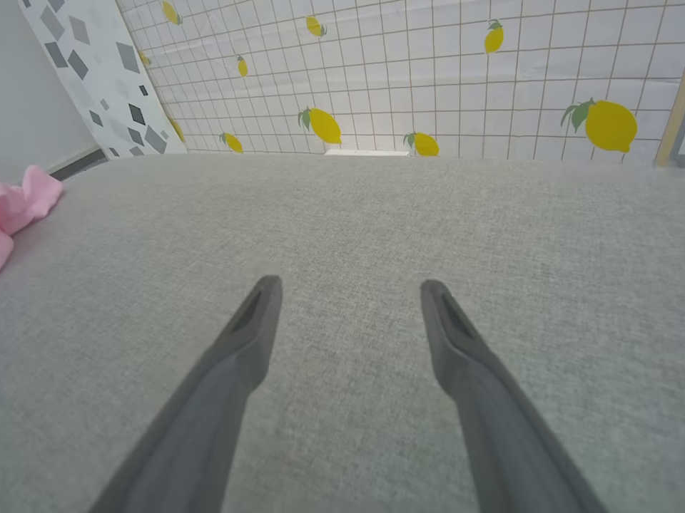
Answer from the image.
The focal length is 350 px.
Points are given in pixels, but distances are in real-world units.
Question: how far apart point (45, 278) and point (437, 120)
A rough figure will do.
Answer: 708 mm.

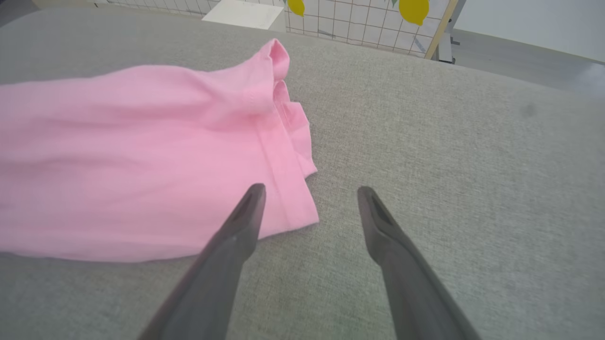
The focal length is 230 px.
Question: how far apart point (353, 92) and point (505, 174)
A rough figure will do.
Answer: 137 mm.

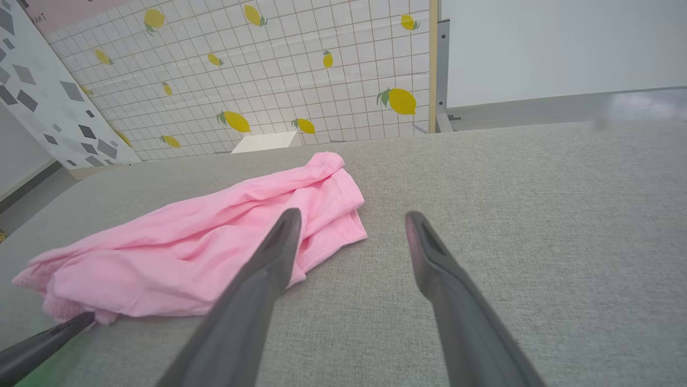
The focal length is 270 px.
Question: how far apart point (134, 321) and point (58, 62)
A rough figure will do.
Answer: 1219 mm.

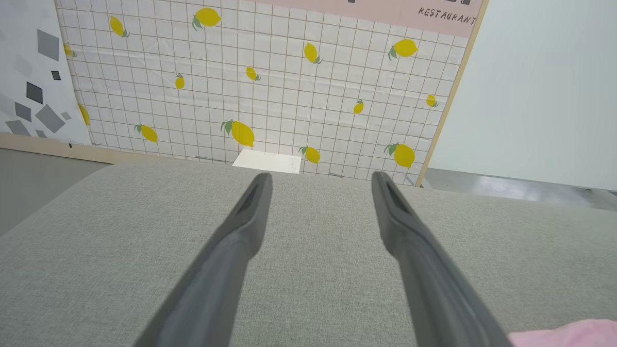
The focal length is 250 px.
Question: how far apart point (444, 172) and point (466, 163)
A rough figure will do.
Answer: 99 mm.

